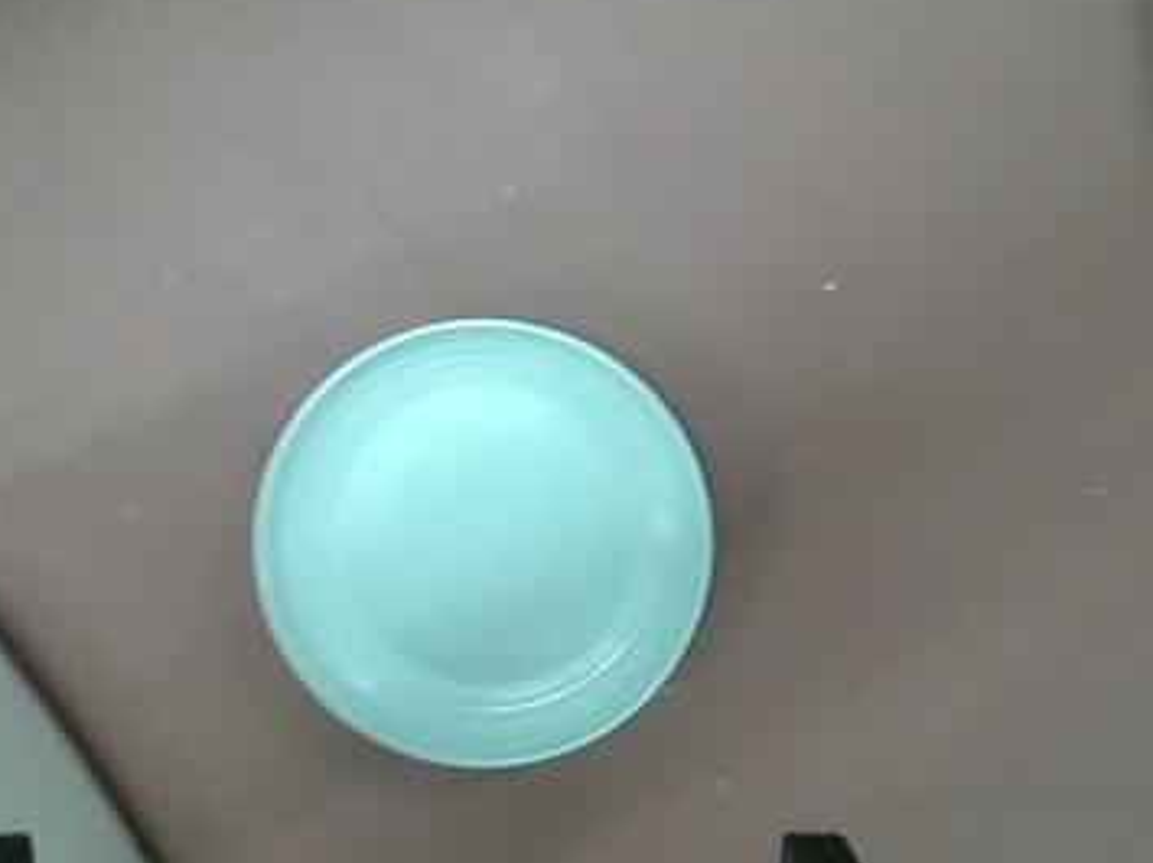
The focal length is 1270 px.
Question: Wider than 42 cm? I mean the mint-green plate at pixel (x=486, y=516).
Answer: No.

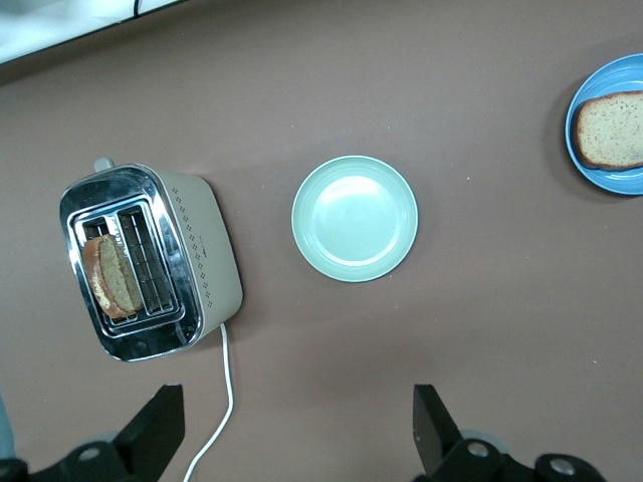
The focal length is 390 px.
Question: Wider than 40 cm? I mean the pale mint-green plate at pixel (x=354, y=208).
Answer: No.

